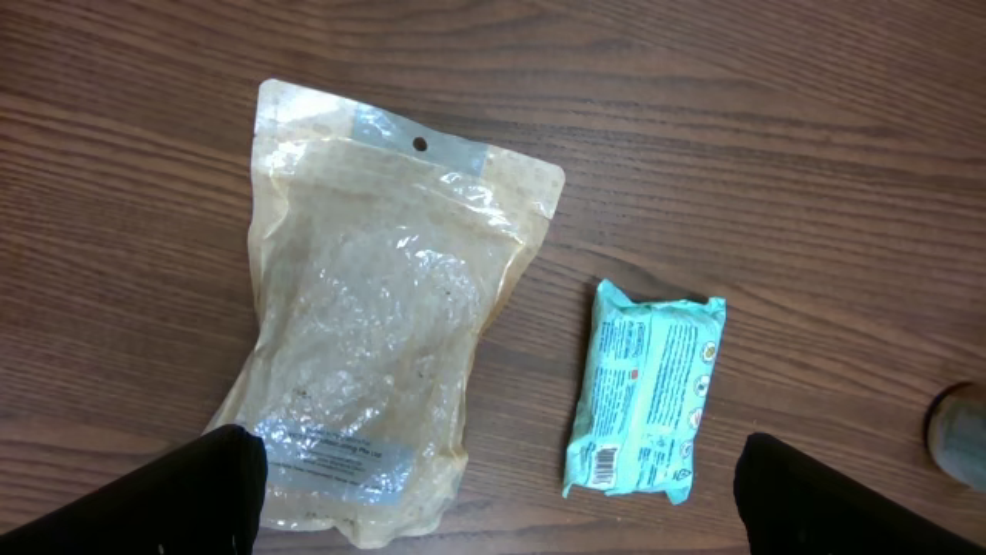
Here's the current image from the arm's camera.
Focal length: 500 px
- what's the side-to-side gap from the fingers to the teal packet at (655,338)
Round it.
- It's 0.09 meters right.
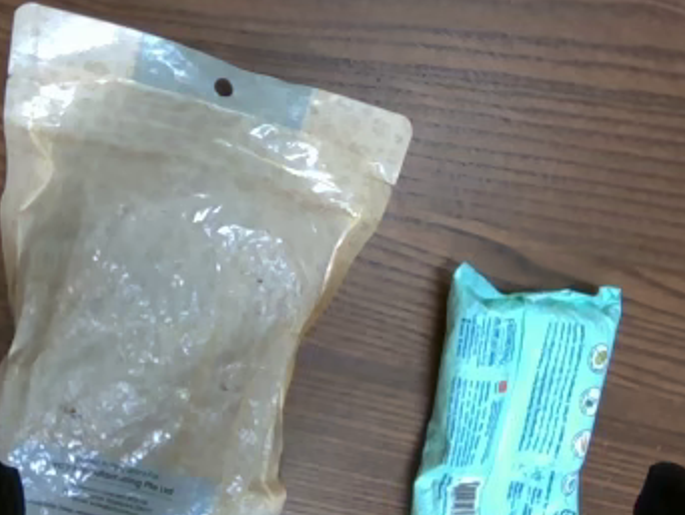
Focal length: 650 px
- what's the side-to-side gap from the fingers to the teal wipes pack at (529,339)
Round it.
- It's 0.09 meters right.
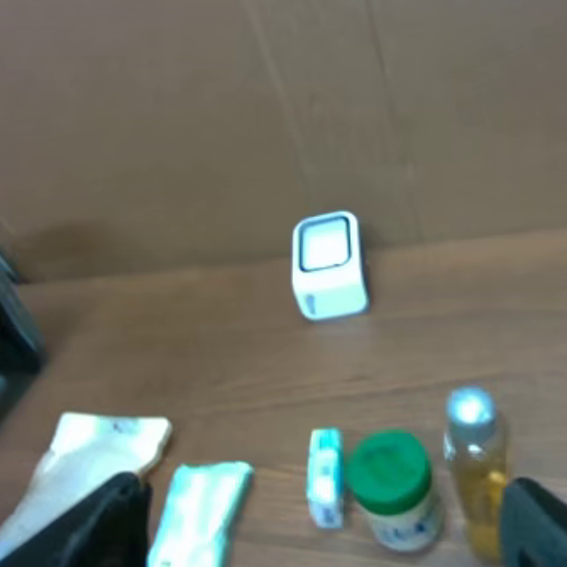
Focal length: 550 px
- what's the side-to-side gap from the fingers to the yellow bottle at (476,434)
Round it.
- It's 0.09 meters right.
